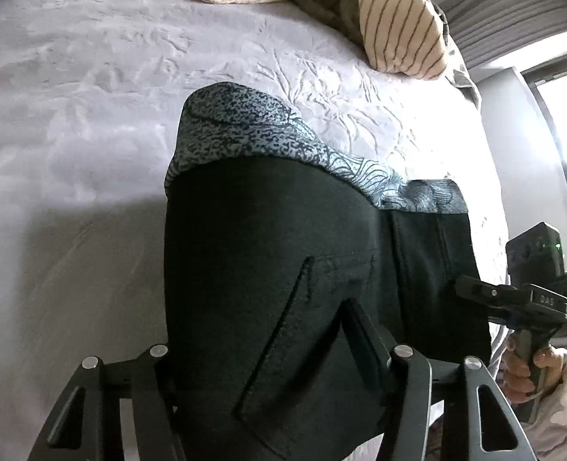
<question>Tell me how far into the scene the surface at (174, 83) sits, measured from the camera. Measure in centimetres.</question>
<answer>16.5 cm from the camera.</answer>
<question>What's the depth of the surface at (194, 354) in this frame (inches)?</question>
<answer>I'd say 2.8 in.</answer>
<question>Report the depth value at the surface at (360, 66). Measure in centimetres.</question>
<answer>Looks like 28.4 cm.</answer>
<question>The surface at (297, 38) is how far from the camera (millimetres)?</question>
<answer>Roughly 240 mm.</answer>
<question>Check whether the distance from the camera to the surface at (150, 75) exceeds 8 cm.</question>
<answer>yes</answer>
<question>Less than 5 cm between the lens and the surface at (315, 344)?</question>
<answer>no</answer>
